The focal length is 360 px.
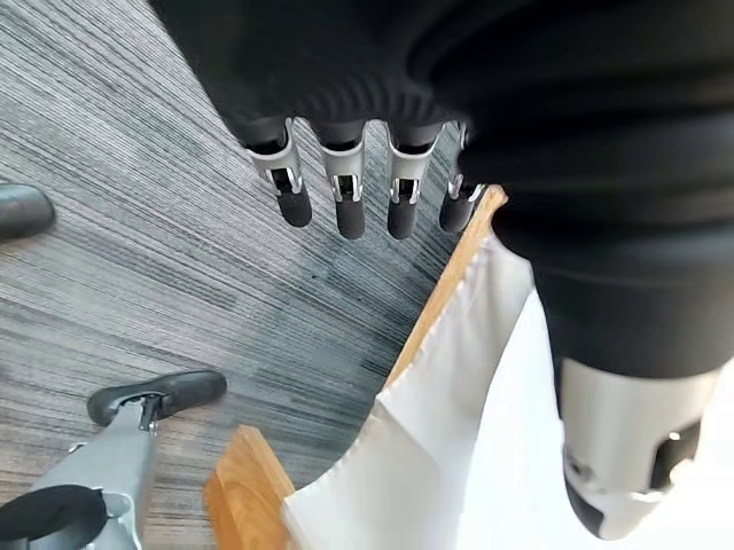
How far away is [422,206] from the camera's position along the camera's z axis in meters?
0.714

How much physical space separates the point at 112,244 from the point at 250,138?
485mm

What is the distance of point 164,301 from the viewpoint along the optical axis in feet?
1.722

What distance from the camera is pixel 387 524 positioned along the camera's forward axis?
0.365 metres

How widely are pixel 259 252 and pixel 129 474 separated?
1.134ft

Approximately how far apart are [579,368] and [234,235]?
21.90 inches

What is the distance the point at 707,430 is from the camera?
0.246m

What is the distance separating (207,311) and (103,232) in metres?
0.167

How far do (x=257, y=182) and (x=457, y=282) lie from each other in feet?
1.109

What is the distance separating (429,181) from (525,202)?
68.0cm

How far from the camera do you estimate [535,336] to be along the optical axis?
349 millimetres

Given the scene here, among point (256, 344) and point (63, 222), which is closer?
point (63, 222)

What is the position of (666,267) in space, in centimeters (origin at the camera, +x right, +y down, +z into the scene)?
(4.0, -0.4, 4.9)

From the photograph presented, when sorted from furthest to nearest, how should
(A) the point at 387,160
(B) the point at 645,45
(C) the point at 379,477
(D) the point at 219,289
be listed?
(A) the point at 387,160, (D) the point at 219,289, (C) the point at 379,477, (B) the point at 645,45

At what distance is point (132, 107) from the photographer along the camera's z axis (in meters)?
0.453

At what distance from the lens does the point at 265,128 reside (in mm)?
99

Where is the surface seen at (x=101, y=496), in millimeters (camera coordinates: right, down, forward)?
(-214, 158, 280)

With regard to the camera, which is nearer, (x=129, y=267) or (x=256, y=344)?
(x=129, y=267)

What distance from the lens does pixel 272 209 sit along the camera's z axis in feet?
1.864

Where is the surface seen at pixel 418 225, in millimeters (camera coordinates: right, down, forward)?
(86, -141, 718)

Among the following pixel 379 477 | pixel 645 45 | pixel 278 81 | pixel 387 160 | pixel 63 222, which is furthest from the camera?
pixel 387 160

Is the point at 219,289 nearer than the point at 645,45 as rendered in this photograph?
No

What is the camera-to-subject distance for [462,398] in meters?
0.375
